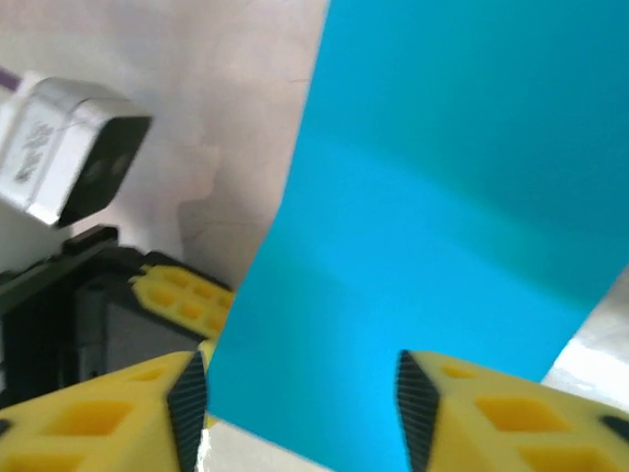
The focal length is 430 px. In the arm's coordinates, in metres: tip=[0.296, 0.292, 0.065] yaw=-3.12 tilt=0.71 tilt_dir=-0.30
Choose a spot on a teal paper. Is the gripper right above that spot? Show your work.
Teal paper: pixel (467, 203)
Spot straight below the gripper: (411, 287)
Gap right in the picture ≈ 0.015 m
Gap up in the picture ≈ 0.030 m
Picture right, in the arm's axes = (cos(yaw), sin(yaw)) = (cos(-3.12), sin(-3.12)) = (-1.000, -0.022)
Picture up, in the arm's axes = (-sin(yaw), cos(yaw)) = (0.022, -1.000)
Move = gap right × picture right + gap up × picture up = 0.015 × (-1.000, -0.022) + 0.030 × (0.022, -1.000) = (-0.014, -0.030) m
Goal = tip + move = (0.296, 0.292) + (-0.014, -0.030) = (0.282, 0.262) m
Length of the move = √((-0.014)² + (-0.030)²) = 0.033 m
Lined up (within 0.02 m)? 0.033 ≥ 0.02, so no
